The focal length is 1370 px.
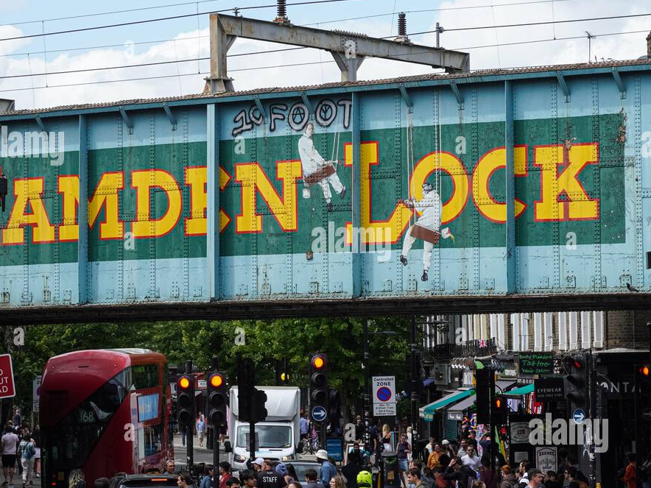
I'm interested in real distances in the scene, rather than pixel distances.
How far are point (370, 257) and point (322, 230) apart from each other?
1.24 metres

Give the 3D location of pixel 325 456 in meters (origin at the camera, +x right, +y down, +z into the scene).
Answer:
(-0.01, 4.20, 27.02)

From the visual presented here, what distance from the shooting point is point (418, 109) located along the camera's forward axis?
29.0 meters

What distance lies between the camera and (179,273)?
30465 millimetres

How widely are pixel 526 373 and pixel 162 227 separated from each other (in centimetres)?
1032

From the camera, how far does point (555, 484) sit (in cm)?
2540

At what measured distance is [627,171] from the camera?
27.6m

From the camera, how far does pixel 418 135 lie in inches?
1140

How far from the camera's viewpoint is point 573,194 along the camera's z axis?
2791cm

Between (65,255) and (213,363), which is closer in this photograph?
(65,255)

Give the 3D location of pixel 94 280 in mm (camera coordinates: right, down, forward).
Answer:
(-5222, 818, 31202)

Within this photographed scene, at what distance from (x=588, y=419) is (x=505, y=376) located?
24.9 m

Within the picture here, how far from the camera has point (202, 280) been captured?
30.3 metres

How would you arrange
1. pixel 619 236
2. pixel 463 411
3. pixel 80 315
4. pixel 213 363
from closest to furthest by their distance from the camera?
pixel 619 236, pixel 80 315, pixel 213 363, pixel 463 411

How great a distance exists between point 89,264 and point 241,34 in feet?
21.6

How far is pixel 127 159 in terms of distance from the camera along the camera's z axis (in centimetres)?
3113

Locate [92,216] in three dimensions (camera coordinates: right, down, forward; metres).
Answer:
(-5.29, -0.63, 31.36)

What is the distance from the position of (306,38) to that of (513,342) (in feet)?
91.5

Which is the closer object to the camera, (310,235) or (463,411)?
(310,235)

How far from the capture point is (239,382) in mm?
26184

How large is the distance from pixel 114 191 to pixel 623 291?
11.6m

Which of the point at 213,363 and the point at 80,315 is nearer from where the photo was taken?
the point at 80,315

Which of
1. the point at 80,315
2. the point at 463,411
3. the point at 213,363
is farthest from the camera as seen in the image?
the point at 463,411
